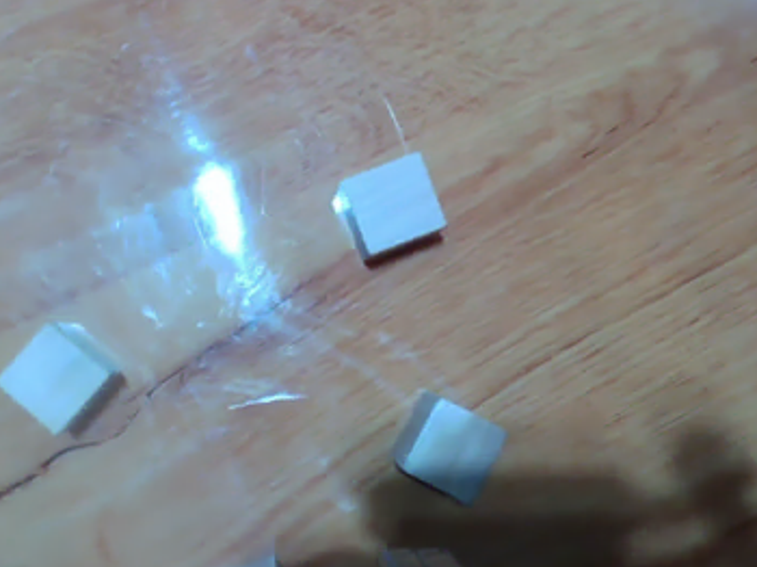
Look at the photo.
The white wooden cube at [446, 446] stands 28 mm high.
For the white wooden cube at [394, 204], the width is 33 mm.
